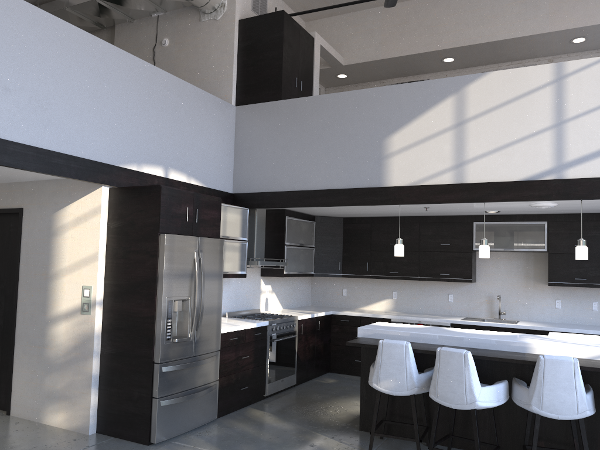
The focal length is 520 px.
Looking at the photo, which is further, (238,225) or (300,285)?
(300,285)

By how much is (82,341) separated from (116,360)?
1.27 ft

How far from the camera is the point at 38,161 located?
4.06 meters

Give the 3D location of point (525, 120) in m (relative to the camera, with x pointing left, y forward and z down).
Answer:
(-2.15, 4.94, -1.07)

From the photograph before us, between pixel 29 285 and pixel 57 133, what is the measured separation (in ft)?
5.45

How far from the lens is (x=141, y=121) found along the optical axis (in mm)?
5073

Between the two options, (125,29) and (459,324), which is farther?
(125,29)

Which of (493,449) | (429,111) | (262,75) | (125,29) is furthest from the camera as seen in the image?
(125,29)

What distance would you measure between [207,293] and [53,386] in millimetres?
1639

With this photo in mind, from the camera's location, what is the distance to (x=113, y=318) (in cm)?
460

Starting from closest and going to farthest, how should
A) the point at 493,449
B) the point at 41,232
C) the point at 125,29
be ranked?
the point at 493,449 → the point at 41,232 → the point at 125,29

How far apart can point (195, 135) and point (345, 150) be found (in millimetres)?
1685

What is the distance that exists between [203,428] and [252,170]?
9.85 ft

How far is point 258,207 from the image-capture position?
6226 millimetres

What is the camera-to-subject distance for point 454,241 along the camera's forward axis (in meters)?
7.12

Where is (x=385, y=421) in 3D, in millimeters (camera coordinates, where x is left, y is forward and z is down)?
(-762, 4645, 1686)

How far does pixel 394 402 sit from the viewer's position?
4.75m

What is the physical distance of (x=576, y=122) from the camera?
15.6ft

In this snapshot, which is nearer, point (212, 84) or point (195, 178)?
point (195, 178)

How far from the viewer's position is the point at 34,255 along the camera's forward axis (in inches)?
198

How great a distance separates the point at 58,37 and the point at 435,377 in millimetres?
4060

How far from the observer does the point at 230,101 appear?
6520mm

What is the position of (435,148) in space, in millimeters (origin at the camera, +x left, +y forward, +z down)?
(-1383, 5321, -865)
